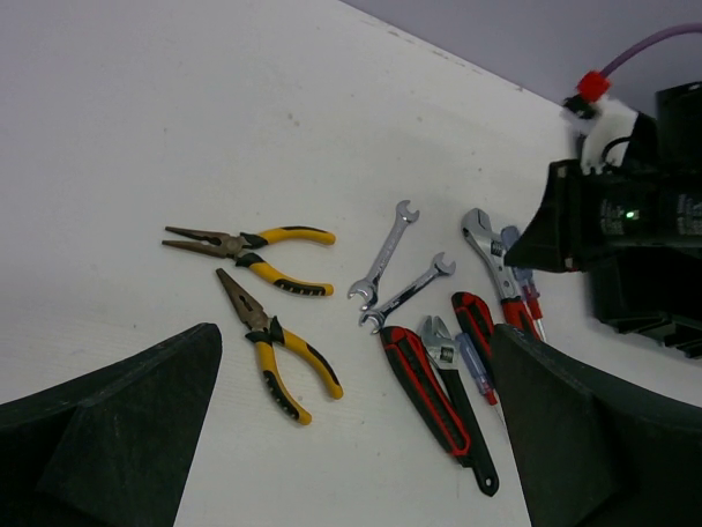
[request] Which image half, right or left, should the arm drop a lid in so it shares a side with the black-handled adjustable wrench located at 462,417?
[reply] right
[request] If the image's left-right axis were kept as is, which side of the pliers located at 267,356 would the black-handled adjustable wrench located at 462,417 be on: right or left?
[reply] right
